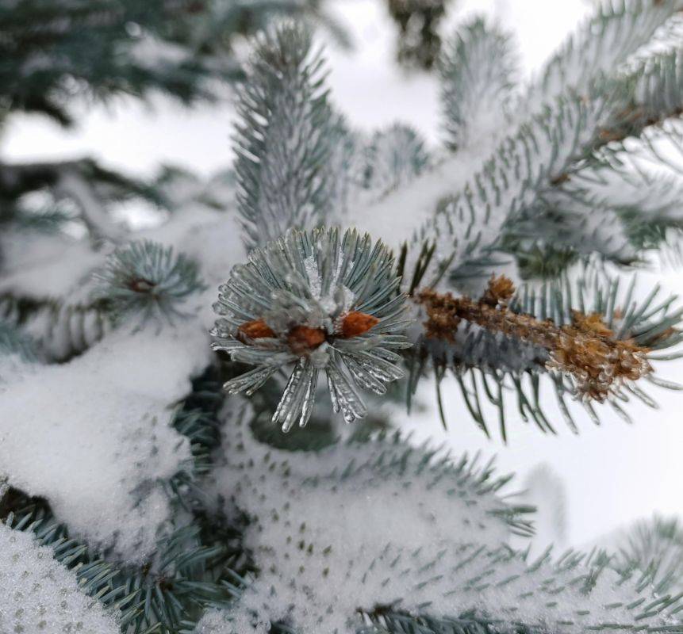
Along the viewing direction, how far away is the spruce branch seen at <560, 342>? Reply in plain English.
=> The spruce branch seen at <560, 342> sits about 230 mm away.
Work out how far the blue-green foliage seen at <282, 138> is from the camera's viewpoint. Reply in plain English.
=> Its depth is about 270 mm.
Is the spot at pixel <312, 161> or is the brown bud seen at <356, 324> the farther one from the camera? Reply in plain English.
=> Probably the spot at pixel <312, 161>.
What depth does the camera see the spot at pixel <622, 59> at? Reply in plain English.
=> Depth: 317 mm.
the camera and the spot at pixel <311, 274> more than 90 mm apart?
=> Yes
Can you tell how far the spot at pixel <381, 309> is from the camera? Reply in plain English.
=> 206 mm.
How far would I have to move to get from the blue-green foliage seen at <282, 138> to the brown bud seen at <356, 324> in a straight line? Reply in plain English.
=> Looks like 93 mm.
